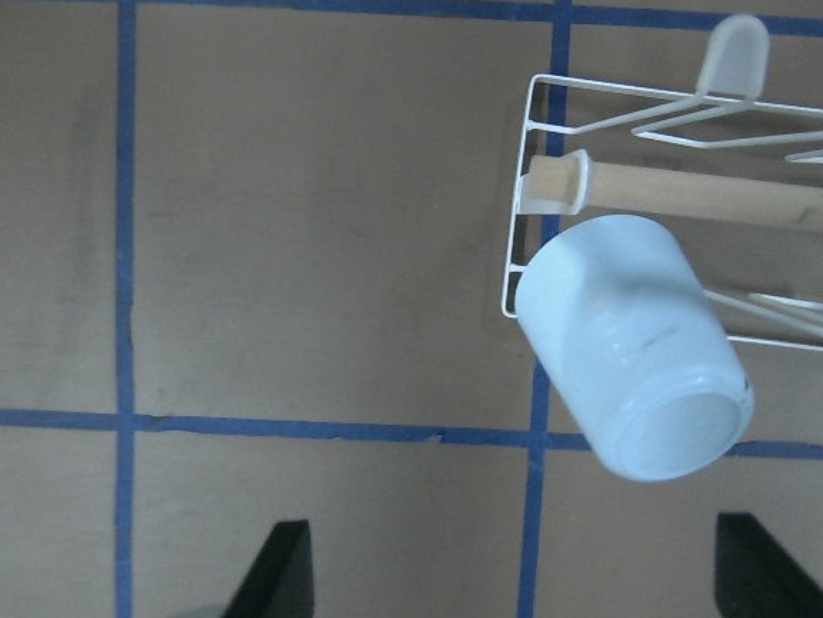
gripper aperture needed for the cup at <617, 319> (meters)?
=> 0.064 meters
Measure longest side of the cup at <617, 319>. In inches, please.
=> 4.0 inches
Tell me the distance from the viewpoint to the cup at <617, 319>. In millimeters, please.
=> 235 millimeters
